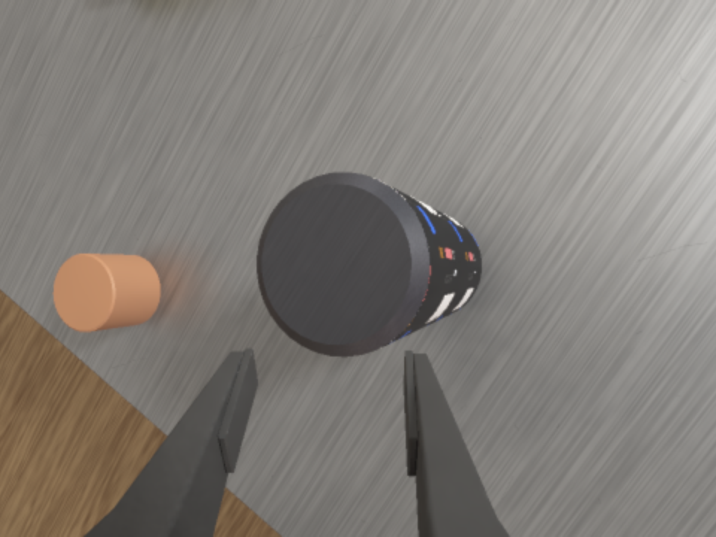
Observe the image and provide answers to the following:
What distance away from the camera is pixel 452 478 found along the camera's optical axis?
7.6cm

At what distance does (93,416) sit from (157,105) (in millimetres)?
1083

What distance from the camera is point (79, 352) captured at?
35.5 cm

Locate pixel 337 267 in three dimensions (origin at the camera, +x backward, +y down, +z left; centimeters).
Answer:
(-15.2, 0.0, 0.6)

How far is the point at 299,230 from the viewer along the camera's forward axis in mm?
156

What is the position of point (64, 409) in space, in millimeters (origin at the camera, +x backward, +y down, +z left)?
(-1244, 317, 659)

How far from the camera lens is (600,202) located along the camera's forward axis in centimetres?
25.3

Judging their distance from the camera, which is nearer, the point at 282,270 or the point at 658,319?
the point at 282,270

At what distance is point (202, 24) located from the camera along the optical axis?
1.064ft

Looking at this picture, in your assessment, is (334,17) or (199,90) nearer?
(334,17)

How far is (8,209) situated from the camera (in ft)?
1.230

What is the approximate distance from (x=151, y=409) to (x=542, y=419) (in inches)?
8.97

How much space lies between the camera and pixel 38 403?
1.270 meters

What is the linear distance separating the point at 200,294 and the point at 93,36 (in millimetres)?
181

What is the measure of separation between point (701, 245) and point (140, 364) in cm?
31.1

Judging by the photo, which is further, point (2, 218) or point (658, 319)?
point (2, 218)

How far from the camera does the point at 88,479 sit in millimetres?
1221
